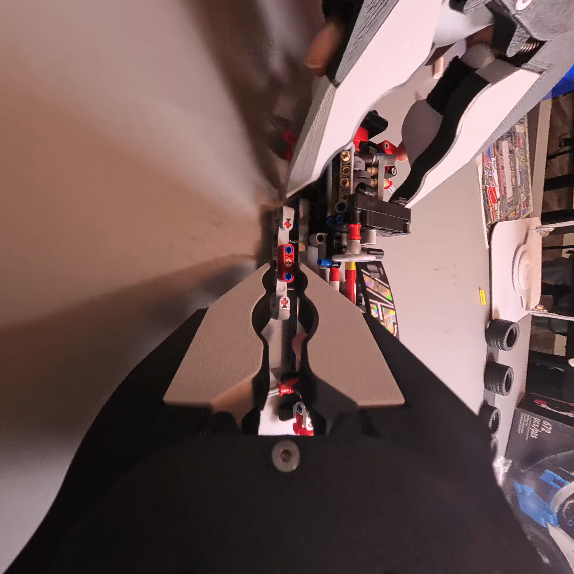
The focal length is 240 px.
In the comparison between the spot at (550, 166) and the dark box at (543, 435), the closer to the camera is the dark box at (543, 435).
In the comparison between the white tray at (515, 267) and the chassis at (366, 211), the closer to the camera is the chassis.
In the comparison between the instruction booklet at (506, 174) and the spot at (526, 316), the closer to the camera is the instruction booklet at (506, 174).
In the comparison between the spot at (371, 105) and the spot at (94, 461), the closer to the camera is the spot at (94, 461).
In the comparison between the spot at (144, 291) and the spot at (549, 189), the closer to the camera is the spot at (144, 291).
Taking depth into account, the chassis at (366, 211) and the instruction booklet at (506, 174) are 0.39 m apart.
